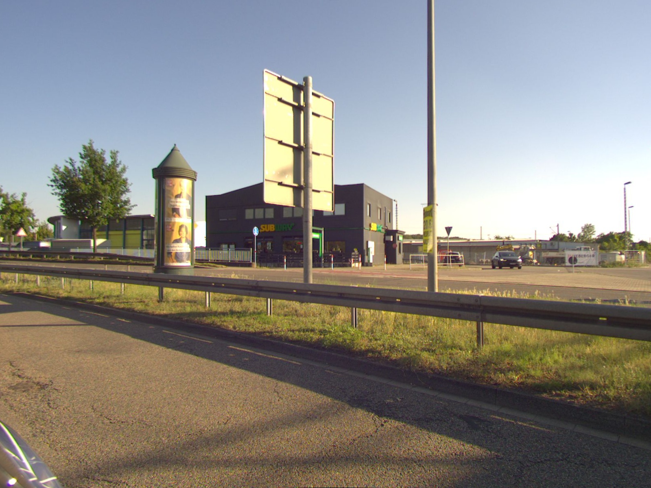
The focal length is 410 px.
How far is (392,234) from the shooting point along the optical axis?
142 feet

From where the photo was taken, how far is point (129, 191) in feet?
120

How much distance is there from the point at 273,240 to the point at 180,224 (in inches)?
949

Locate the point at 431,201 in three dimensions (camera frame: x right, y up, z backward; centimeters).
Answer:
(209, 81, -790)

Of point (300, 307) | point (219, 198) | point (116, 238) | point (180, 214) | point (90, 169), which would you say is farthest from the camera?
point (116, 238)

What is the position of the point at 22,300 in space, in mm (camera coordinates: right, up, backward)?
(-9087, -1642, -12445)

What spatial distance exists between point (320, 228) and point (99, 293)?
88.6ft

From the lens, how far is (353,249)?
34.4 m

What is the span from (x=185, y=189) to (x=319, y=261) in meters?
19.6

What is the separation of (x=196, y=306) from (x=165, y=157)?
29.8ft

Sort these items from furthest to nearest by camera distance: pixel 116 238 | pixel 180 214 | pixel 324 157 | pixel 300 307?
pixel 116 238 → pixel 180 214 → pixel 324 157 → pixel 300 307

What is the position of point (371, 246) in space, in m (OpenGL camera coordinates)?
(4.37, -0.22, -38.23)

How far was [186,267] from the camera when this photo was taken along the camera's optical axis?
16353mm

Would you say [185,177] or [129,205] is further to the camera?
[129,205]

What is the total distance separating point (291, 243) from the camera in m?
45.4

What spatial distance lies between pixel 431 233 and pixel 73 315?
8159 millimetres

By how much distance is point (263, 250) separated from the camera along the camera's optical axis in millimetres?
40850

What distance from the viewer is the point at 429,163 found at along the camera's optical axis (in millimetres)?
8020

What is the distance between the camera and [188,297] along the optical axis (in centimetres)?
1059

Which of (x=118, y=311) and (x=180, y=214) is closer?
(x=118, y=311)

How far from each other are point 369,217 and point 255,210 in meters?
11.7

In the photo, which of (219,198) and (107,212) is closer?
(107,212)

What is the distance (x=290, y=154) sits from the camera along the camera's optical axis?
996cm
